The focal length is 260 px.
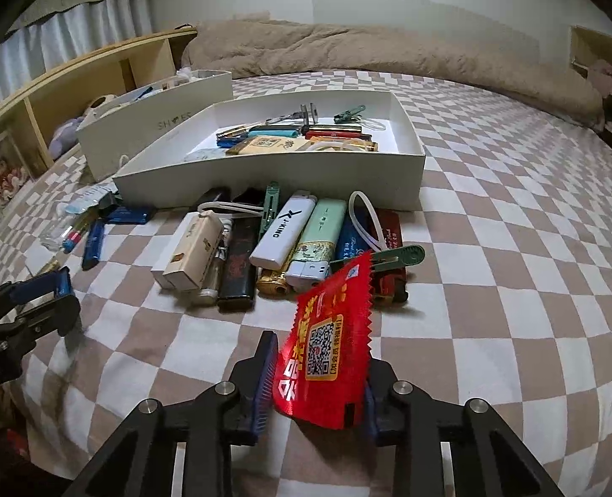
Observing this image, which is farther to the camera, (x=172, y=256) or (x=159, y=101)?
(x=159, y=101)

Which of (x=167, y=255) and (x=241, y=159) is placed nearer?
(x=167, y=255)

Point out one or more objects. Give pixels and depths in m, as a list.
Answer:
- upturned red sachet [327, 354]: 0.089 m

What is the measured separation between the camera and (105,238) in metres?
0.221

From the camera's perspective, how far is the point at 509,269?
0.143m

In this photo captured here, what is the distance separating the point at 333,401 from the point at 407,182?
0.518ft

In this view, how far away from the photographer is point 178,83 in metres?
0.512

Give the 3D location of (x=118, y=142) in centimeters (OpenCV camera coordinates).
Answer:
(-32.9, -19.6, 34.2)

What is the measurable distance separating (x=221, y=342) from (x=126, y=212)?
0.684 ft

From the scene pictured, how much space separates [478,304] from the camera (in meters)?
0.128

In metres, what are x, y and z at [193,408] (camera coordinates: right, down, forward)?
(-0.035, 0.048, 0.063)

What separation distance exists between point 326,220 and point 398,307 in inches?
2.91

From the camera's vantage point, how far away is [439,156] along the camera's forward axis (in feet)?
0.887

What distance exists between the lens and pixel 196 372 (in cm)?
11.6

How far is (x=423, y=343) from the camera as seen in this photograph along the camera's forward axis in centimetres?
11.8

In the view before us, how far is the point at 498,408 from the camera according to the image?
0.083 meters

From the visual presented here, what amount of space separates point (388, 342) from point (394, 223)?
3.52 inches
